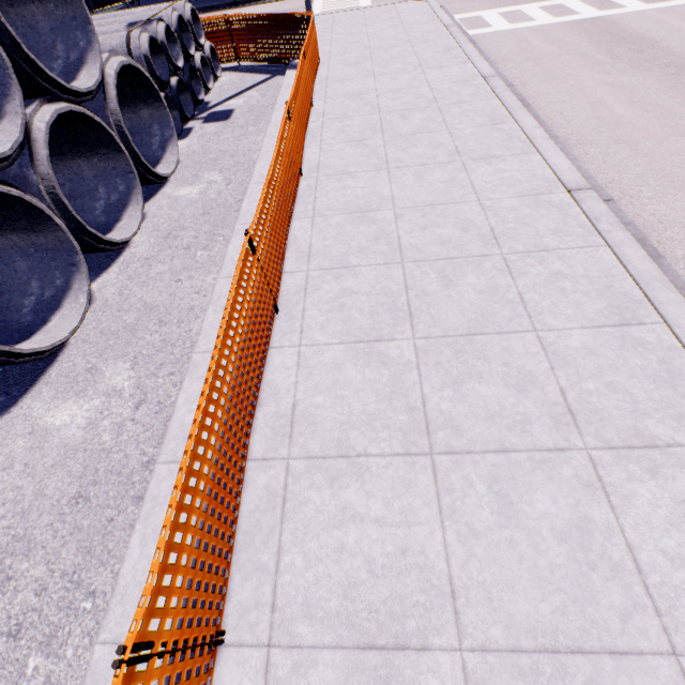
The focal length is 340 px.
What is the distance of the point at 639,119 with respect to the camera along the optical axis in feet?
21.5

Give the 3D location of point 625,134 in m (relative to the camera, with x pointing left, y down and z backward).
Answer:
(-5.19, -3.82, -6.28)

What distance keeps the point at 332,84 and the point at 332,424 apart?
9.53m

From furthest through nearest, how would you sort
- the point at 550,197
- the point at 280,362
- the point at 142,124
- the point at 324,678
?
the point at 142,124 > the point at 550,197 > the point at 280,362 > the point at 324,678

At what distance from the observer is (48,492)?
326 centimetres

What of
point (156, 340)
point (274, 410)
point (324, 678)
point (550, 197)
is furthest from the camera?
point (550, 197)

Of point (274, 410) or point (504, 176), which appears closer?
point (274, 410)

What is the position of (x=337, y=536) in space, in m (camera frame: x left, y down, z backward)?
(0.04, 1.49, -2.63)

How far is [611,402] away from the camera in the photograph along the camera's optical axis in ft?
9.91

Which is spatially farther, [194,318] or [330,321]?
[194,318]

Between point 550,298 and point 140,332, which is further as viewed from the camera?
point 140,332

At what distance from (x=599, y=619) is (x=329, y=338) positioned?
3027mm

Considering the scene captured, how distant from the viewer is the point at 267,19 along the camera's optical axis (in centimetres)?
1017

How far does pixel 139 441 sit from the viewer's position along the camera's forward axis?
3.48m

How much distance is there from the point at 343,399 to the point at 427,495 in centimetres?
112

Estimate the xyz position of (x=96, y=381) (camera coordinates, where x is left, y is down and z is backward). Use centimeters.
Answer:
(288, 46, -402)

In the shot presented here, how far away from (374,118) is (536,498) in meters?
7.69

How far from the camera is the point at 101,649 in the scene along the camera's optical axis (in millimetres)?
2381

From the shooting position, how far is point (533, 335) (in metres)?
3.54

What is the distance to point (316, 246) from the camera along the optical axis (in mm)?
4863

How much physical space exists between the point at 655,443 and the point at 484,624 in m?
1.99

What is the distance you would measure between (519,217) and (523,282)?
1.29 meters

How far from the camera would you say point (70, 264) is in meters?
4.76
